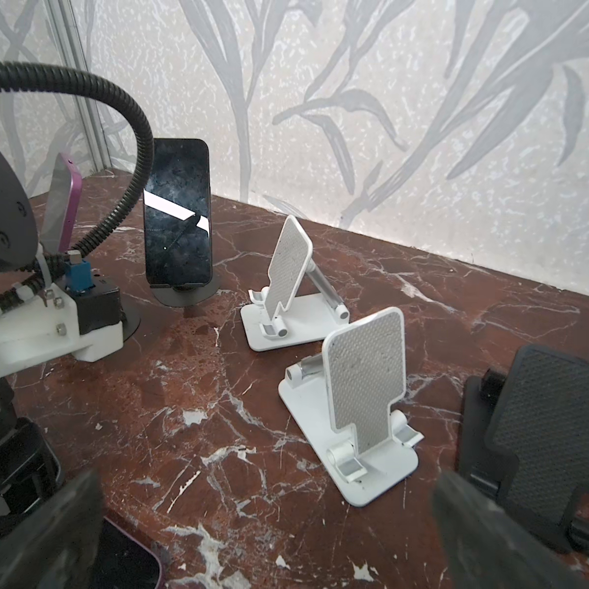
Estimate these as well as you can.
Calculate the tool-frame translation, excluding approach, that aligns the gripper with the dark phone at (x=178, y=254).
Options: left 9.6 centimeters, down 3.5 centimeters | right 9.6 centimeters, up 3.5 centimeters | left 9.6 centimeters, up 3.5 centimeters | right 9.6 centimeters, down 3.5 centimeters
left 9.6 centimeters, down 3.5 centimeters
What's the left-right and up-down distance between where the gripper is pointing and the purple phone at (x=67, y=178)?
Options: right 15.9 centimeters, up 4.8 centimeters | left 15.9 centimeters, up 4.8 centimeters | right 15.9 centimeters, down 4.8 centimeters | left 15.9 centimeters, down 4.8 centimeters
left 15.9 centimeters, up 4.8 centimeters
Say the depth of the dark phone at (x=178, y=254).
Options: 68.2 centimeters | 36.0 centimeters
36.0 centimeters
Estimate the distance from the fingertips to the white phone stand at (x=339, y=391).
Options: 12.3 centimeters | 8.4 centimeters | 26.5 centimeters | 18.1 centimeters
12.3 centimeters
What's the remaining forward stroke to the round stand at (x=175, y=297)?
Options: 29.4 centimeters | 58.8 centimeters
29.4 centimeters
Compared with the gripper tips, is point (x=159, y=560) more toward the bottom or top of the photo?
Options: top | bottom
bottom
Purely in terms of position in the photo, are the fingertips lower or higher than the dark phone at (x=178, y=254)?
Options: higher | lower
lower
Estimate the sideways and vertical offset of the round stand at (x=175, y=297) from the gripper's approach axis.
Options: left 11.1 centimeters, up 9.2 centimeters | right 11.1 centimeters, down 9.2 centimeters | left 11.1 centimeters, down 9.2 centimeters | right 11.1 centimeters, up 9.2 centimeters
left 11.1 centimeters, down 9.2 centimeters
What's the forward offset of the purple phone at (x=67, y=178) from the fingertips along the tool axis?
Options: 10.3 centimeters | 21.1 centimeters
21.1 centimeters
